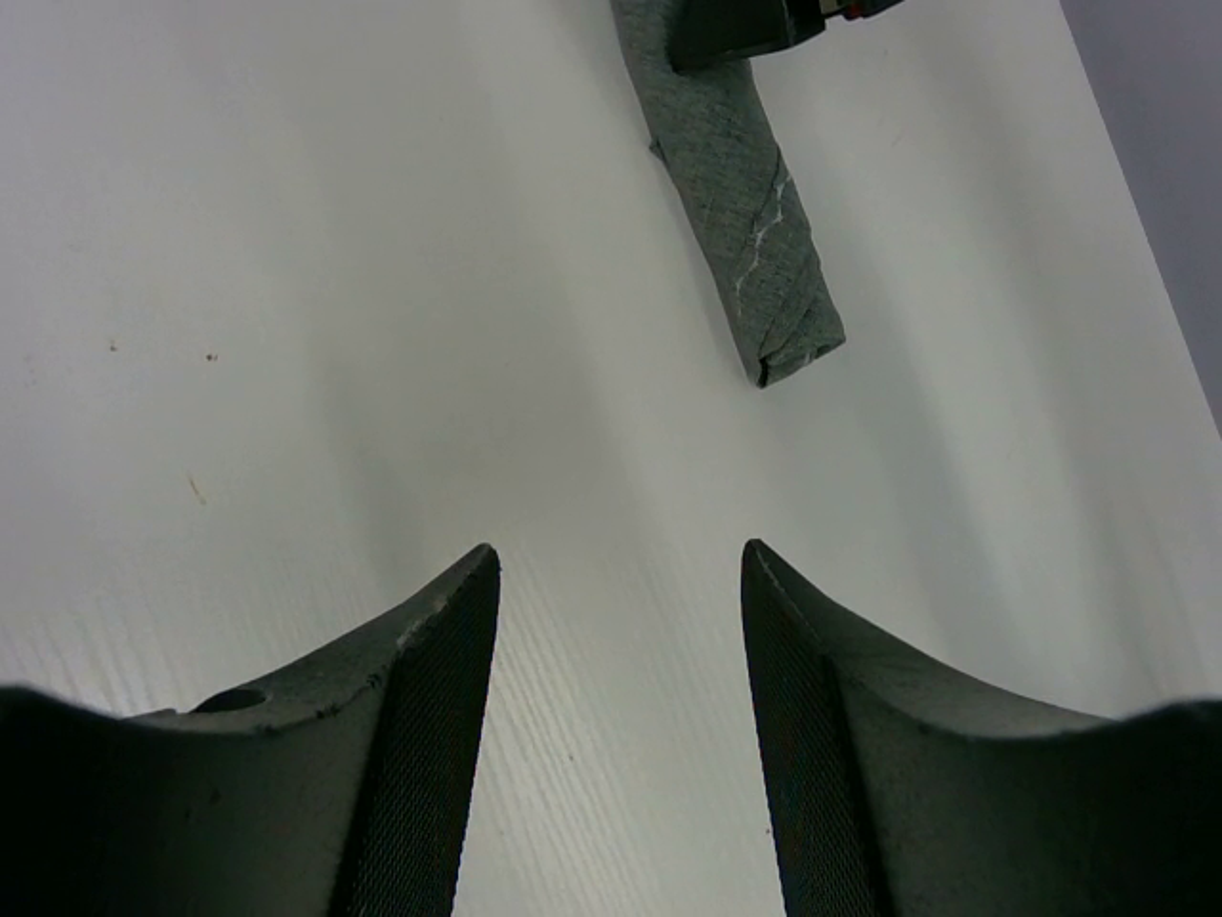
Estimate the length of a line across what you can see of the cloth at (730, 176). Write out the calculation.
Physical size ~ 4.8 cm
Edge pixels: (680, 196), (782, 157)
Size in the image = sqrt((782 - 680)**2 + (196 - 157)**2) = 109 px
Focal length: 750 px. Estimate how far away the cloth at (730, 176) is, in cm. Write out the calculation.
Distance = focal length * physical size / size in the image = 750 * 4.8 / 109 = 33.0 cm
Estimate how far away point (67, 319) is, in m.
0.24
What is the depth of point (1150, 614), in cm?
44.4
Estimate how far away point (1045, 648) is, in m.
0.40
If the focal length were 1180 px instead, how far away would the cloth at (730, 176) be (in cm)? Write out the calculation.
Distance = focal length * physical size / size in the image = 1180 * 4.8 / 109 = 52.0 cm
